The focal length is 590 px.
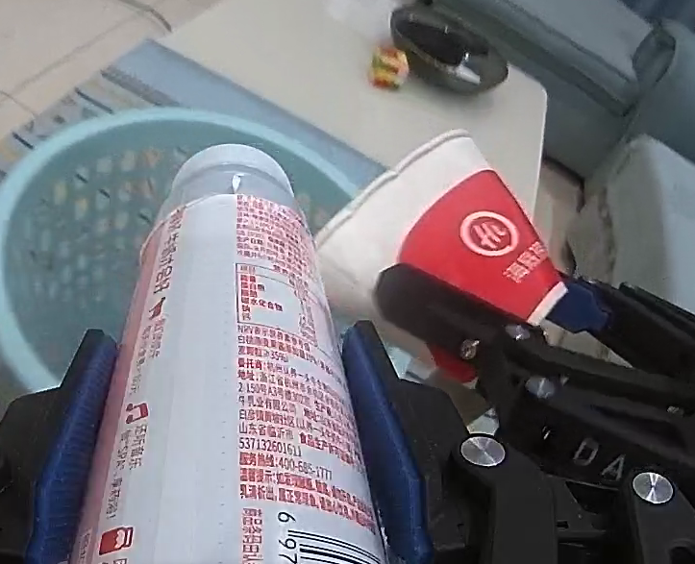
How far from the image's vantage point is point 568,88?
5.250 ft

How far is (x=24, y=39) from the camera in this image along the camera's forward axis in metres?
1.306

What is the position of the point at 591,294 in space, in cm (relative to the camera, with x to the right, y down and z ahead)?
(8.9, 0.7, 20.3)

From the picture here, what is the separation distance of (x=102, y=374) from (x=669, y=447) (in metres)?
0.117

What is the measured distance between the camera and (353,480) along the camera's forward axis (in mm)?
88

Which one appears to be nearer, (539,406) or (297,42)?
(539,406)

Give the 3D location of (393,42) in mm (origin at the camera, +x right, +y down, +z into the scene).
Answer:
(101, -455, 1079)

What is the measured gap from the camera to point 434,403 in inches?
3.86

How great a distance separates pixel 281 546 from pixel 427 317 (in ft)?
0.341

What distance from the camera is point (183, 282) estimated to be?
0.108 m

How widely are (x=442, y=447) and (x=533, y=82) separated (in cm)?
135.5

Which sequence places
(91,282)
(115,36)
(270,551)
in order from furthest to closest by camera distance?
(115,36) → (91,282) → (270,551)

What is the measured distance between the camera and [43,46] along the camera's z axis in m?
1.324

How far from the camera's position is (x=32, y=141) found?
2.112 ft

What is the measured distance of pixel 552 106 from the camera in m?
1.668

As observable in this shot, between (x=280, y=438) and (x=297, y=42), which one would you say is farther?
(x=297, y=42)

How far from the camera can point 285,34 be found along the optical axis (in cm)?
101.1

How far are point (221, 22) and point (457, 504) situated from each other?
40.70 inches

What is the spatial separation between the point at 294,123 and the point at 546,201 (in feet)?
3.752

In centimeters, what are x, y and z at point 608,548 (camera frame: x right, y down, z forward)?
(4.0, 4.0, 7.6)

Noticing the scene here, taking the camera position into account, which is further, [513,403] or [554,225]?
[554,225]

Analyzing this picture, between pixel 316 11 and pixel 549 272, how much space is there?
107.3 cm

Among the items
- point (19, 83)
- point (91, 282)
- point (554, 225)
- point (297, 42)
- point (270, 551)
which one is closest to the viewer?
point (270, 551)
